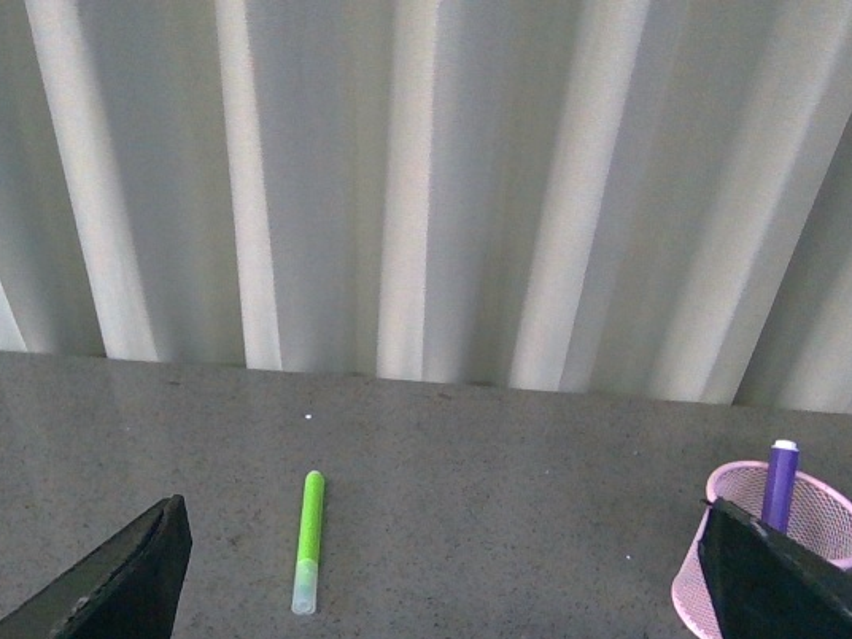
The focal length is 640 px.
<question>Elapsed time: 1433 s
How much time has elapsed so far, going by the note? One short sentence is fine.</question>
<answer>The elapsed time is 1433 seconds.</answer>
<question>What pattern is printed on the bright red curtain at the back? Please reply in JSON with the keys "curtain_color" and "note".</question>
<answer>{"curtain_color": "pale grey-white", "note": "The curtain is not red; it is pale and hangs in folds, with no printed pattern visible."}</answer>
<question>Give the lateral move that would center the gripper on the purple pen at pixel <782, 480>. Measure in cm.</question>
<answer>The lateral offset of the purple pen at pixel <782, 480> from the gripper fingertips is 24.5 cm right.</answer>
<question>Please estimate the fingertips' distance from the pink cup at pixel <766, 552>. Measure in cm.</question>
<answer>The distance separating the pink cup at pixel <766, 552> from the fingertips is 4.6 cm.</answer>
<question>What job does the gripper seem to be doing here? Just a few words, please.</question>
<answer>Putting markers in a cup</answer>
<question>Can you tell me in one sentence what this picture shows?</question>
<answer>A dark gripper reaches over a grey speckled surface with a green marker lying on it and a pink mesh cup holding a purple marker, in front of a pale pleated curtain.</answer>
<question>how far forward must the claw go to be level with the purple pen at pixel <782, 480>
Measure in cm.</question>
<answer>The along-axis distance from the fingertips to the purple pen at pixel <782, 480> works out to 23.7 cm.</answer>
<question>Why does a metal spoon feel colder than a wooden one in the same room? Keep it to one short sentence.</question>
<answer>Metal conducts heat away from your hand faster than wood does.</answer>
